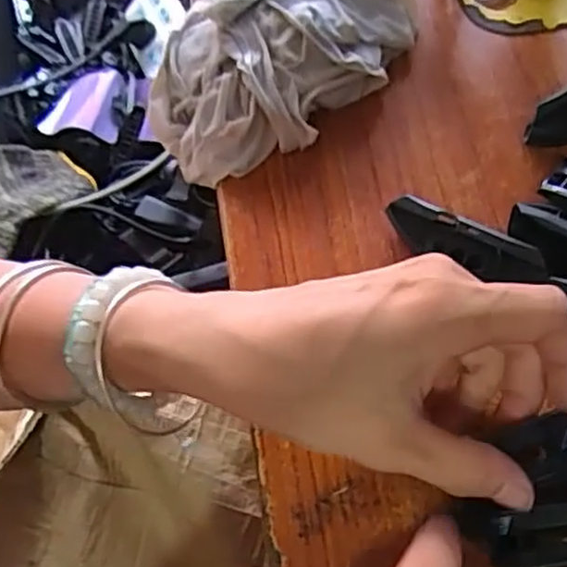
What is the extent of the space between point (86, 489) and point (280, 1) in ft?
1.015

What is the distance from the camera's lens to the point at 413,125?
12.76 inches

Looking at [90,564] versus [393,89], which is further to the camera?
[90,564]

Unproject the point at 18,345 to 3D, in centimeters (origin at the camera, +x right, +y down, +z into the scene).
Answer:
(-9.5, 2.5, 28.5)

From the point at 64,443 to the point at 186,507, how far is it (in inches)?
3.29

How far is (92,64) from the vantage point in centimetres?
89.4

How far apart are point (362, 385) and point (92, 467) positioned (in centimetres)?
30.3

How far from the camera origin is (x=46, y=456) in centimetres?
45.2

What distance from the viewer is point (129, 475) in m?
0.479

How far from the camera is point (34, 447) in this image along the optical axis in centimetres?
45.0

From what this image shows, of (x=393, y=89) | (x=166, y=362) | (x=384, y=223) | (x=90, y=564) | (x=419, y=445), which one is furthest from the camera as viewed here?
(x=90, y=564)

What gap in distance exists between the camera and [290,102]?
319 millimetres

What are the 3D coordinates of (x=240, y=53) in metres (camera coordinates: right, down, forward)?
(-0.015, -0.101, 0.327)

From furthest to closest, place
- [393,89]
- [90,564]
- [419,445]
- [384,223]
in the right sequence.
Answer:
[90,564] > [393,89] > [384,223] > [419,445]

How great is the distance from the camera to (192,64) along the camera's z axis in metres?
0.346

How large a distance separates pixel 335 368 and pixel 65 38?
0.834 metres

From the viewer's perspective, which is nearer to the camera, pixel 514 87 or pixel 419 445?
pixel 419 445

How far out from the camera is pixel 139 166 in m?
0.781

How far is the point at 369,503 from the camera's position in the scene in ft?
0.808

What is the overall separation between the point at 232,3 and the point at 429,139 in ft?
0.348

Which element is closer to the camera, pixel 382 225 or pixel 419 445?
pixel 419 445

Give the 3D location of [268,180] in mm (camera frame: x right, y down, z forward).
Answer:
(-3, -46, 332)

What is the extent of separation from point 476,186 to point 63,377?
0.190 metres
